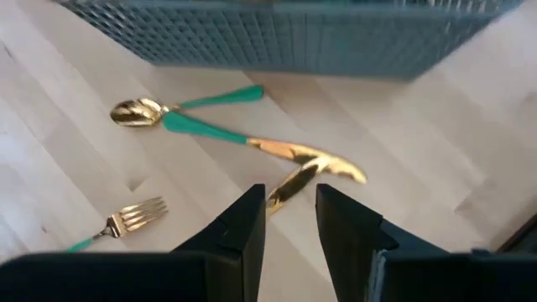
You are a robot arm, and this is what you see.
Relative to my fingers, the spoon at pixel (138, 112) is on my left.
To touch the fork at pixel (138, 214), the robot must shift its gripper 6.3 in left, 4.8 in down and 6.6 in forward.
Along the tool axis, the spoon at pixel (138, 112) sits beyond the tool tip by 8.1 in.
